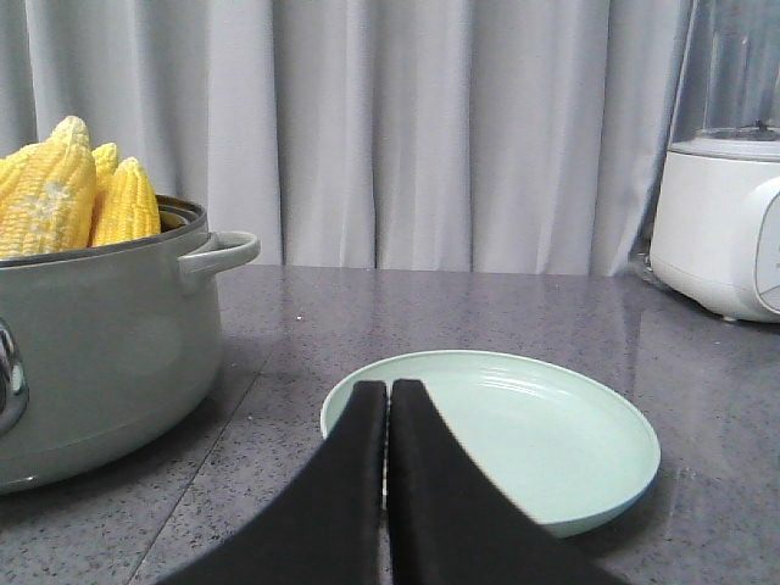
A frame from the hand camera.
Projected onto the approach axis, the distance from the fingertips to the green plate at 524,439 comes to 0.22 m.
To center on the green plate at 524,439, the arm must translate right.
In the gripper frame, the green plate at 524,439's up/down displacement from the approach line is 0.17 m down.
